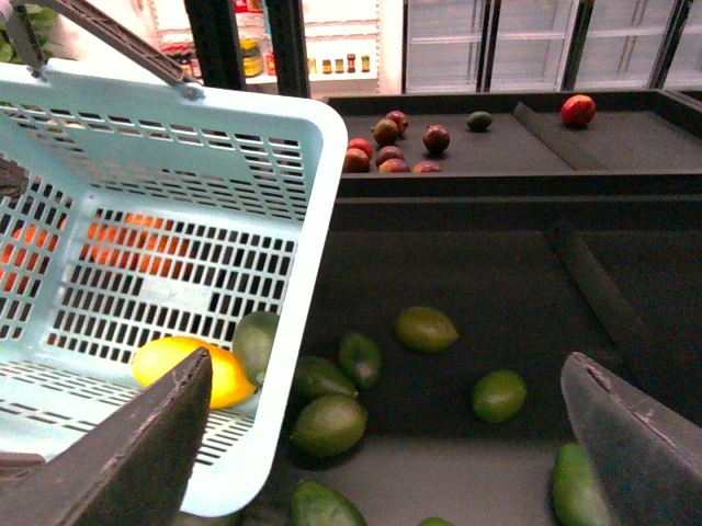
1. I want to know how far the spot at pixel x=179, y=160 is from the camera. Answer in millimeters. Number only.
418
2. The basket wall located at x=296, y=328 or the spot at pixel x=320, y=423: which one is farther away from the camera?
spot at pixel x=320, y=423
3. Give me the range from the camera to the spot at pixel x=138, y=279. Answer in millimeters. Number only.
520
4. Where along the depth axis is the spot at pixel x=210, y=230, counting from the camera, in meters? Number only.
0.523
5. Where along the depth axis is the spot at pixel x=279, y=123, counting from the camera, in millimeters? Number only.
333
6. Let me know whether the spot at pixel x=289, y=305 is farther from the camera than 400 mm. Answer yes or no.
No
